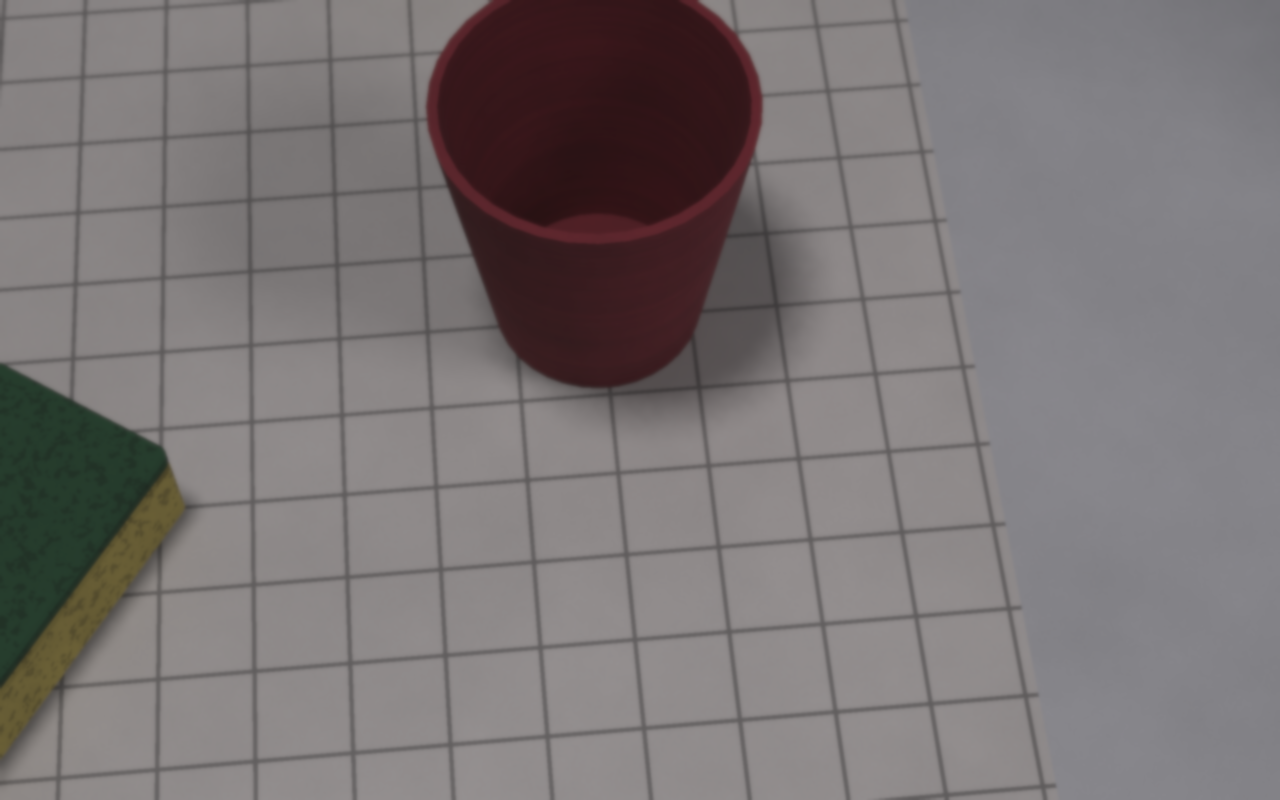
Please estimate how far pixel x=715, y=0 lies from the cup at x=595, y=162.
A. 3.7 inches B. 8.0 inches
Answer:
A
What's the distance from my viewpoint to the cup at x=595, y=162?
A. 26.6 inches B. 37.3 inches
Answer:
A
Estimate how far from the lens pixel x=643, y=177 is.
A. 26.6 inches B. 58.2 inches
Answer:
A
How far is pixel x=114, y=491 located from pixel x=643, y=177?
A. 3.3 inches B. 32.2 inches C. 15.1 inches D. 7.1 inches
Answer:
D
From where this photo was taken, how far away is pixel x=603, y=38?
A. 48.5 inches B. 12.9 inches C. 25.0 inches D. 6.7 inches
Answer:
C
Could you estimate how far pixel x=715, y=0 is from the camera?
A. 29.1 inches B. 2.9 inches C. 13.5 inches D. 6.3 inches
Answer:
A
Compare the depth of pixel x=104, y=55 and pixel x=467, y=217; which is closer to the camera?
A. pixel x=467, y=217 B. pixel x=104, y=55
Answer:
A
